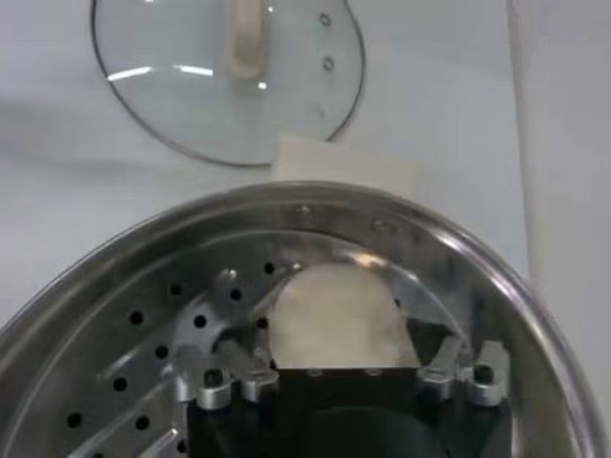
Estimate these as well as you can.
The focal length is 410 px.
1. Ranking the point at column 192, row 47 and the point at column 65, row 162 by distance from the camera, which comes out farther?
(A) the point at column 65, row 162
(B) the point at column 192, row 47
B
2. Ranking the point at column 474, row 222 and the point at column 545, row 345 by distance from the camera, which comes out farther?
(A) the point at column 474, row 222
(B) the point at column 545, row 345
A
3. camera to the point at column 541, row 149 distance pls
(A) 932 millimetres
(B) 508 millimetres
B
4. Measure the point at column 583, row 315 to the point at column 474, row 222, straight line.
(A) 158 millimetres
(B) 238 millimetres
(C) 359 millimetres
A
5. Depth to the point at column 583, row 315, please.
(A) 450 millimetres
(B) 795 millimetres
A
